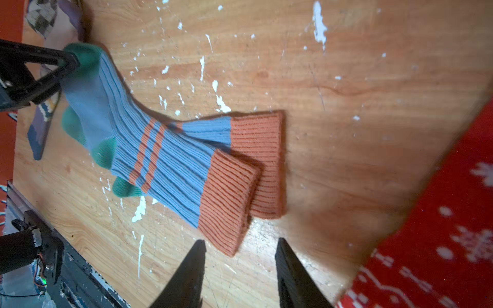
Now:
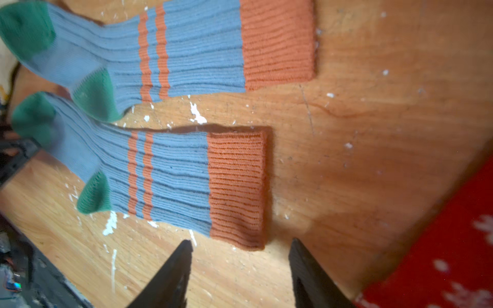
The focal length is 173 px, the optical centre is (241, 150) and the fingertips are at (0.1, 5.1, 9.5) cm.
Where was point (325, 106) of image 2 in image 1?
[334, 87]
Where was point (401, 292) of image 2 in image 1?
[412, 240]
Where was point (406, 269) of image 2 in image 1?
[415, 220]
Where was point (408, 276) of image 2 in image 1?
[417, 226]
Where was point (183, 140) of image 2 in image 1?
[209, 125]
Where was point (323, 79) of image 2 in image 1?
[331, 65]
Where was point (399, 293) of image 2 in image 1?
[410, 242]
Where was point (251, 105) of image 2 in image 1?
[270, 93]
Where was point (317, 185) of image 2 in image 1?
[330, 155]
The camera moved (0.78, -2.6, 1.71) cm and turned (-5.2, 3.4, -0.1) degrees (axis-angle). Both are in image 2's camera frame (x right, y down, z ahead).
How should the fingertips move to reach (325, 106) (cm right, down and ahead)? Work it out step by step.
In image 1: (334, 87)
Lens distortion: small
With the camera's turn undone = (334, 87) rotated by (5.2, -3.4, 0.1) degrees = (324, 71)
Disparity in y = 71 − 106 = -35 px
Pixels from centre = 71 − 150 = -79 px
Depth = (focal length × move down − pixels from centre × move ahead) ÷ disparity = (173 × (-2.6) − (-79) × 1.71) ÷ (-35) = (-449.8 − (-135.09)) ÷ (-35) = -314.71 ÷ (-35) = 9.0 cm
Right of the camera ≈ 4.4 cm
Down from the camera ≈ -2.1 cm
Offset = (right, down, depth) − fingertips = (4.4, -2.1, 9.0) − (0.1, 5.1, 9.5) = (4.3, -7.2, -0.5) cm
If I closed now, would that point be between the fingertips? no
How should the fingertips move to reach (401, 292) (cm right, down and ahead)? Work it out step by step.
In image 1: (412, 240)
Lens distortion: small
With the camera's turn undone = (412, 240) rotated by (5.2, -3.4, 0.1) degrees = (387, 217)
Disparity in y = 217 − 292 = -75 px
Pixels from centre = 217 − 150 = 67 px
Depth = (focal length × move down − pixels from centre × move ahead) ÷ disparity = (173 × (-2.6) − 67 × 1.71) ÷ (-75) = (-449.8 − 114.57) ÷ (-75) = -564.37 ÷ (-75) = 7.5 cm
Right of the camera ≈ 7.0 cm
Down from the camera ≈ 5.8 cm
Offset = (right, down, depth) − fingertips = (7.0, 5.8, 7.5) − (0.1, 5.1, 9.5) = (6.9, 0.7, -2.0) cm
If I closed now, would that point be between the fingertips? no
